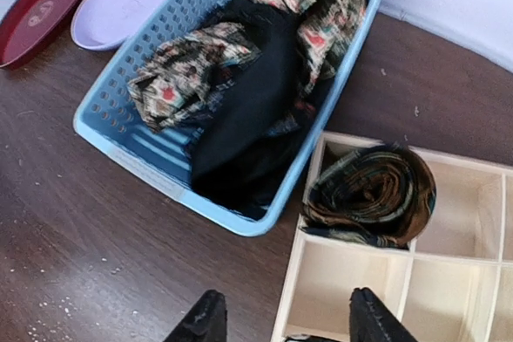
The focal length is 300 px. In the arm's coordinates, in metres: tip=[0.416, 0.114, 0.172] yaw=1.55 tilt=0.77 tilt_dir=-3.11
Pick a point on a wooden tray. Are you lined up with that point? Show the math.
Wooden tray: pixel (473, 287)
Spot straight below the gripper: (296, 277)
Offset right in the picture ≈ 0.167 m
Offset up in the picture ≈ -0.033 m
Picture right, in the arm's axes = (cos(yaw), sin(yaw)) = (cos(1.55), sin(1.55)) = (0.021, 1.000)
Picture up, in the arm's axes = (-sin(yaw), cos(yaw)) = (-1.000, 0.021)
Move = offset right × picture right + offset up × picture up = 0.167 × (0.021, 1.000) + (-0.033) × (-1.000, 0.021) = (0.037, 0.166) m
Target = tip + move = (0.416, 0.114) + (0.037, 0.166) = (0.453, 0.280) m
Length of the move = √(0.037² + 0.166²) = 0.170 m
Lined up (within 0.02 m)? 0.170 ≥ 0.02, so no
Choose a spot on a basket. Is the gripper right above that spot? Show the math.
Basket: pixel (107, 120)
Spot straight below the gripper: (296, 277)
Offset right in the picture ≈ -0.188 m
Offset up in the picture ≈ 0.141 m
Picture right, in the arm's axes = (cos(yaw), sin(yaw)) = (cos(1.55), sin(1.55)) = (0.021, 1.000)
Picture up, in the arm's axes = (-sin(yaw), cos(yaw)) = (-1.000, 0.021)
Move = offset right × picture right + offset up × picture up = -0.188 × (0.021, 1.000) + 0.141 × (-1.000, 0.021) = (-0.145, -0.185) m
Target = tip + move = (0.416, 0.114) + (-0.145, -0.185) = (0.271, -0.071) m
Length of the move = √((-0.145)² + (-0.185)²) = 0.235 m
Lined up (within 0.02 m)? 0.235 ≥ 0.02, so no
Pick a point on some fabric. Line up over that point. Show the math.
Fabric: pixel (374, 199)
Spot straight below the gripper: (296, 277)
Offset right in the picture ≈ 0.062 m
Offset up in the picture ≈ 0.056 m
Picture right, in the arm's axes = (cos(yaw), sin(yaw)) = (cos(1.55), sin(1.55)) = (0.021, 1.000)
Picture up, in the arm's axes = (-sin(yaw), cos(yaw)) = (-1.000, 0.021)
Move = offset right × picture right + offset up × picture up = 0.062 × (0.021, 1.000) + 0.056 × (-1.000, 0.021) = (-0.055, 0.063) m
Target = tip + move = (0.416, 0.114) + (-0.055, 0.063) = (0.361, 0.177) m
Length of the move = √((-0.055)² + 0.063²) = 0.084 m
Lined up to begin with (within 0.02 m)? 0.084 ≥ 0.02, so no
